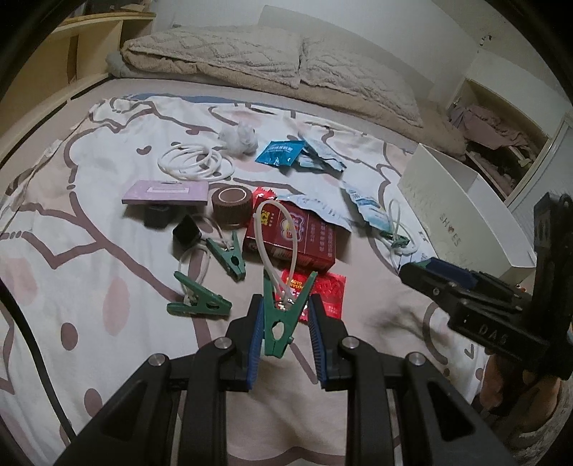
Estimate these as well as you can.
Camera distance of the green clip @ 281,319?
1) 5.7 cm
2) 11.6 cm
2)
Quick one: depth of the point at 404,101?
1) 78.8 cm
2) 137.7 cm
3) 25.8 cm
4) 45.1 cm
1)
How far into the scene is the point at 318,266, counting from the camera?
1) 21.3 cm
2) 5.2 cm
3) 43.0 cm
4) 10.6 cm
1)
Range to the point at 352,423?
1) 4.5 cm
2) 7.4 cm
1)
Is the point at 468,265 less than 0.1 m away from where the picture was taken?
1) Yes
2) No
2)
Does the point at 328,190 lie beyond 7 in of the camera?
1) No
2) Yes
2)
